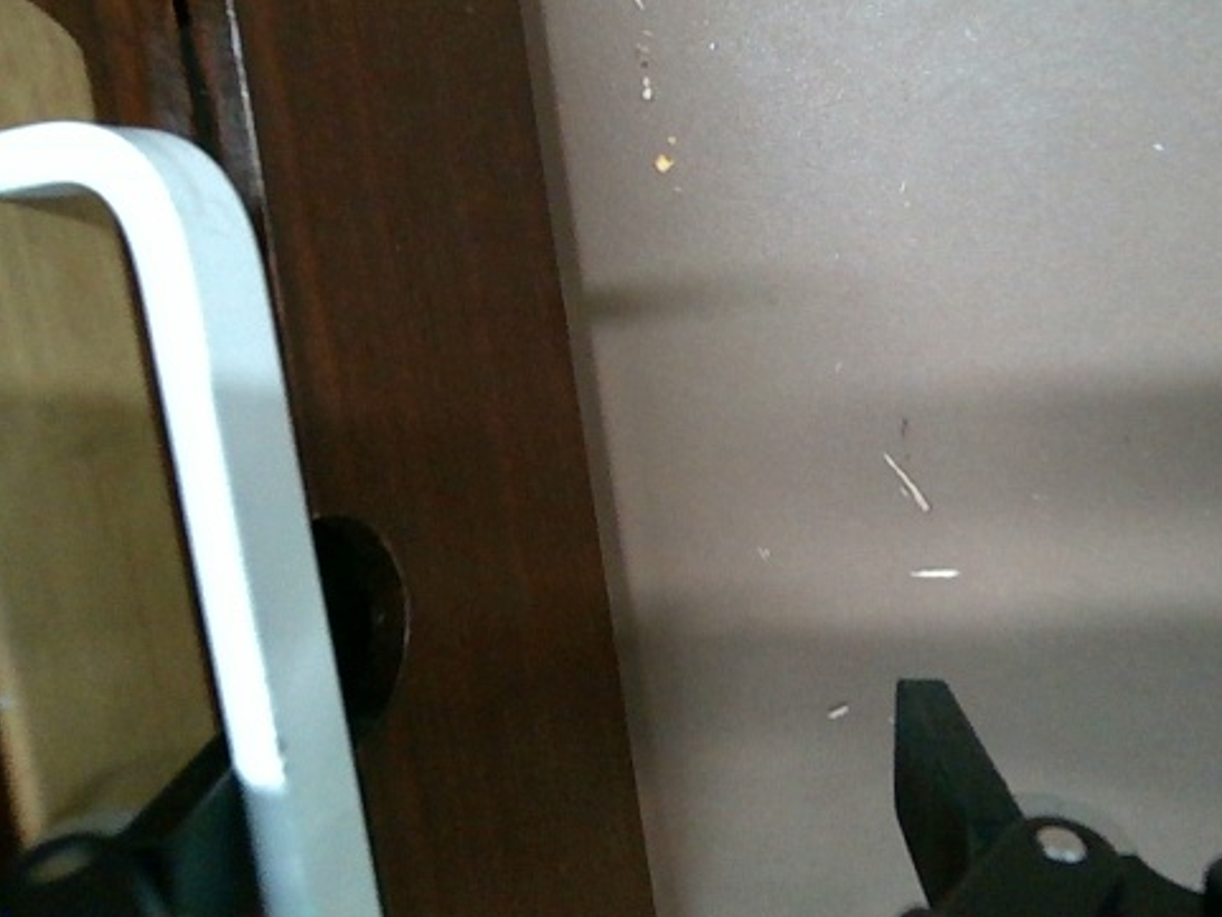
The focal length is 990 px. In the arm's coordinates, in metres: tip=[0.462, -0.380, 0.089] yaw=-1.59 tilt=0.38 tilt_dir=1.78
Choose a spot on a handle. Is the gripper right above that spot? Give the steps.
Handle: at (184, 222)
Going straight down, the gripper lands at: (765, 510)
Error right in the image ≈ -0.030 m
Error up in the image ≈ 0.083 m
Image right, in the arm's axes = (cos(yaw), sin(yaw)) = (cos(-1.59), sin(-1.59)) = (-0.019, -1.000)
Image up, in the arm's axes = (-sin(yaw), cos(yaw)) = (1.000, -0.019)
Move = error right * image right + error up * image up = -0.030 * (-0.019, -1.000) + 0.083 * (1.000, -0.019) = (0.084, 0.028) m
New position = tip + move = (0.462, -0.380) + (0.084, 0.028) = (0.546, -0.352) m
Length of the move = sqrt(0.084^2 + 0.028^2) = 0.089 m
Lined up (within 0.02 m)? 0.089 >= 0.02, so no
